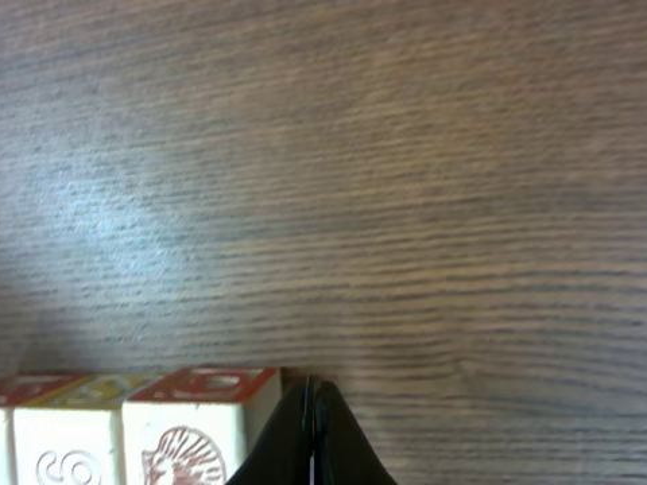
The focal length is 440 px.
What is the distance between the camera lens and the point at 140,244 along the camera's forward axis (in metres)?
0.128

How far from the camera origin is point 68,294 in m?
0.133

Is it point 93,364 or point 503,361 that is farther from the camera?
point 93,364

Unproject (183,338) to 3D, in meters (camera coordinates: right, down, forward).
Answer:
(-0.041, 0.028, 0.126)

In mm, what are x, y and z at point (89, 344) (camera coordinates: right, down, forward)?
(-72, 31, 131)

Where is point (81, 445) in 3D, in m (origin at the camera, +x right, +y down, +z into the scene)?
(-0.055, 0.046, 0.098)

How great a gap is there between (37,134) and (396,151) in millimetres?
112

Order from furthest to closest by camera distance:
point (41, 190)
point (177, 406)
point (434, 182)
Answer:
point (41, 190) → point (434, 182) → point (177, 406)

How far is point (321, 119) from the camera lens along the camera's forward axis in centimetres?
11.8

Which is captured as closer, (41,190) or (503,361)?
(503,361)

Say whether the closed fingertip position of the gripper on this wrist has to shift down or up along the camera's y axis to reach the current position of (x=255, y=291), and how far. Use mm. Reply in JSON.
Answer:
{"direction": "up", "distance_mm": 21}

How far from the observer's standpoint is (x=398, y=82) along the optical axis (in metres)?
0.115

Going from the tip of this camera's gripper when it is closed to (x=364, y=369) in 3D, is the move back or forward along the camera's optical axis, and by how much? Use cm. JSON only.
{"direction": "forward", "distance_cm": 2.1}

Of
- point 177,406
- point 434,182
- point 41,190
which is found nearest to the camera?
point 177,406

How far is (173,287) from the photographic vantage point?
12.6 centimetres

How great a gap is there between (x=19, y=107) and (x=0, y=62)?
1.7 cm

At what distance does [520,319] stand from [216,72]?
10.6 centimetres

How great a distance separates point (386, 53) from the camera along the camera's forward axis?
115 millimetres

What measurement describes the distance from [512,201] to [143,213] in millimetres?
102

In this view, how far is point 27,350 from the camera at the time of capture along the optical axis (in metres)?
0.136

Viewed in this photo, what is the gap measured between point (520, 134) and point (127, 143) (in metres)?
0.110

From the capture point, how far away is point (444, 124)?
0.113 metres

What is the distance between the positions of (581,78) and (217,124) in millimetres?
95

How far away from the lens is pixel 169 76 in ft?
0.416

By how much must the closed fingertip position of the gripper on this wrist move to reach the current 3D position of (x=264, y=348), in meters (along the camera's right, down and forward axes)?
(-0.014, -0.005, 0.026)

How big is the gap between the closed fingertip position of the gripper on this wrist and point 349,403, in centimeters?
2.6
